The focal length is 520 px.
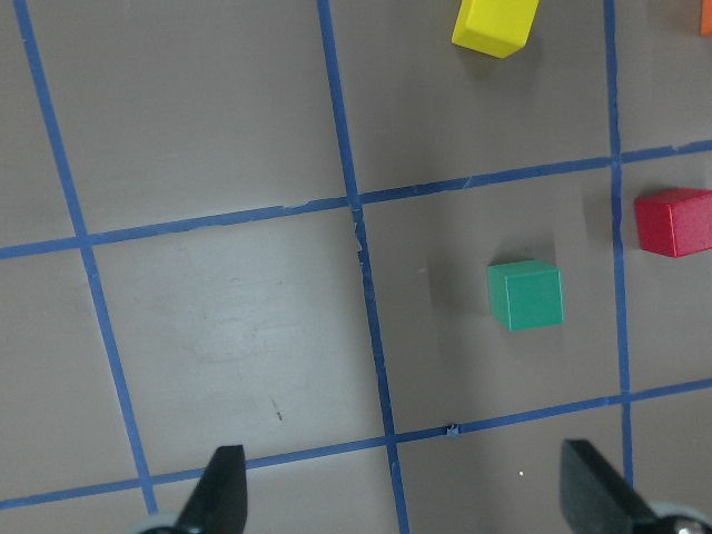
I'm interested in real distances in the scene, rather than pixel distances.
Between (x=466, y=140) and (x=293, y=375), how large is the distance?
27.2cm

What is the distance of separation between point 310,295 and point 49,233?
0.774 feet

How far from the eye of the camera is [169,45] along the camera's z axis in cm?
43.2

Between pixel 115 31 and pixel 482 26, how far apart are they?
0.981ft

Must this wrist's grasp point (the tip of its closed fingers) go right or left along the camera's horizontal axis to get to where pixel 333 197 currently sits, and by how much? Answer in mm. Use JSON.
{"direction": "left", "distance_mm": 36}

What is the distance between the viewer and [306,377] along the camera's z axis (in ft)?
1.625

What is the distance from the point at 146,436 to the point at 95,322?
4.75 inches

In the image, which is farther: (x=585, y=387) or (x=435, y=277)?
(x=585, y=387)

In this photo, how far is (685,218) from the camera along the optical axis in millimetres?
442

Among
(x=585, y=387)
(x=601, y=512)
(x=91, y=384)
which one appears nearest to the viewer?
(x=601, y=512)

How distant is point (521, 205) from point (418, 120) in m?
0.123

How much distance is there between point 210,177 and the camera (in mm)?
454

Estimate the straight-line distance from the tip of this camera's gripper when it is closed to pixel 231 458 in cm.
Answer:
5.2

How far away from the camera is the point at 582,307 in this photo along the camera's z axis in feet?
1.649

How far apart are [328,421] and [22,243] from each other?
1.054 ft

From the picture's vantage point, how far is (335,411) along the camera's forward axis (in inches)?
19.83

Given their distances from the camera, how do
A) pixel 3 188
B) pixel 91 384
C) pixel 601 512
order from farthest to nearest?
1. pixel 91 384
2. pixel 3 188
3. pixel 601 512

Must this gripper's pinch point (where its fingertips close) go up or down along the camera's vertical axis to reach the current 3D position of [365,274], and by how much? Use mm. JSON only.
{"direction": "up", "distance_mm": 53}

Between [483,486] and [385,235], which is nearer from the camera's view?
[385,235]

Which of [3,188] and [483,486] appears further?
[483,486]

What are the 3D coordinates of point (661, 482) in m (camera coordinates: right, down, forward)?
(0.321, 0.227, 0.546)

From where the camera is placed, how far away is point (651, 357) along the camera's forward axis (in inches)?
20.40

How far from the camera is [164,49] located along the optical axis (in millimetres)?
432

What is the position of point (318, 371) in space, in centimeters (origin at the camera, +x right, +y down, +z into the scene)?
(-3.9, 9.8, 49.5)

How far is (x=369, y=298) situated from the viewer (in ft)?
1.593

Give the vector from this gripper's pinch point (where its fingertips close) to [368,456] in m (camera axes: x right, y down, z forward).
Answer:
(-0.003, 0.130, 0.355)

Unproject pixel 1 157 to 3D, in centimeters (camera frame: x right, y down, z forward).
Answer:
(-30.5, -9.5, 43.8)
